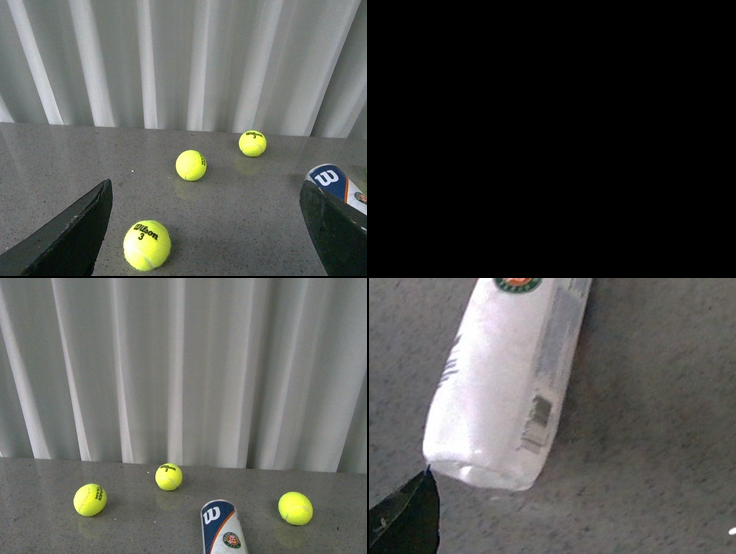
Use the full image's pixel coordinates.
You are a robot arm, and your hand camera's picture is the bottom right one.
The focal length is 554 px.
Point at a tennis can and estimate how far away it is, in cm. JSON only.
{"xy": [524, 329], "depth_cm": 32.0}
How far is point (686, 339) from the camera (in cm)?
37.5
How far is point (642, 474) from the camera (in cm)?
33.5
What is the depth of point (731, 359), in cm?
36.1
